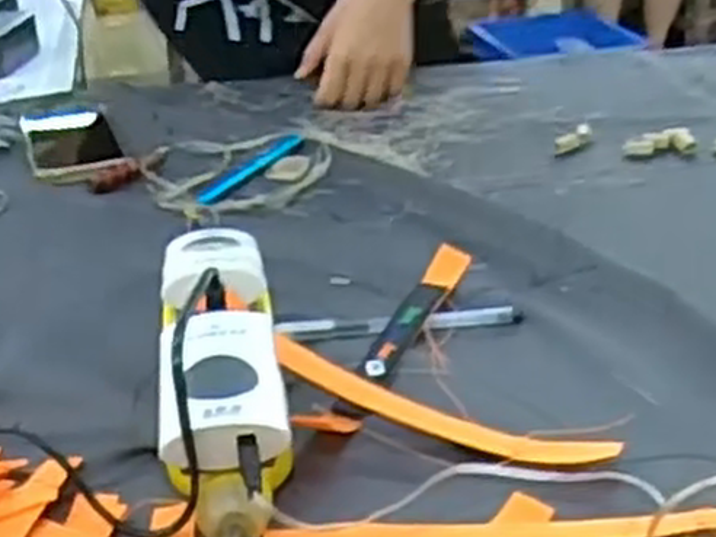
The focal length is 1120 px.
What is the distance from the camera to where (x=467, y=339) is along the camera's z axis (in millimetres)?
627

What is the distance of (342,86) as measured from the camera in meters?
0.97

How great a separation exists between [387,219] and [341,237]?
0.04m

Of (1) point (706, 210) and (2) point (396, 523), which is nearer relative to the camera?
(2) point (396, 523)

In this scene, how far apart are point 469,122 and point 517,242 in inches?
9.22

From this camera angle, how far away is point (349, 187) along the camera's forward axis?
826mm

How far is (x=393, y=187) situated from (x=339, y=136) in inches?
4.72

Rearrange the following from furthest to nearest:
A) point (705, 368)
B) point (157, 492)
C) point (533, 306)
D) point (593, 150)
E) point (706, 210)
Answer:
point (593, 150) > point (706, 210) > point (533, 306) > point (705, 368) > point (157, 492)

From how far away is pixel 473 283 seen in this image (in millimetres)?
678

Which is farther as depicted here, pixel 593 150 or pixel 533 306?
pixel 593 150

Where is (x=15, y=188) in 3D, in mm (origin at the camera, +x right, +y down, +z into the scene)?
(-269, -63, 864)

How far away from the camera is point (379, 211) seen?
790 mm

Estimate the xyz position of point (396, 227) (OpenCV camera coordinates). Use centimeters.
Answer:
(2.6, -2.8, 77.0)

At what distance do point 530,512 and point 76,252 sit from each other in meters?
0.39

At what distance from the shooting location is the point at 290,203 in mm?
806

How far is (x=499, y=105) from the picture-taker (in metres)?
0.97

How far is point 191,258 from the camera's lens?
61.8cm

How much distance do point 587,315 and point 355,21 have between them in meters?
0.42

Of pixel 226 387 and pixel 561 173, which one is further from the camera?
pixel 561 173

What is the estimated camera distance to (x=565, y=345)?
0.62 m

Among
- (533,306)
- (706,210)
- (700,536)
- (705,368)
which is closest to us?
(700,536)

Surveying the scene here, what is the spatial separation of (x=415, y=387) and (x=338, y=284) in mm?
132

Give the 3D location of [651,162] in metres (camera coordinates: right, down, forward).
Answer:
(0.215, -0.078, 0.854)
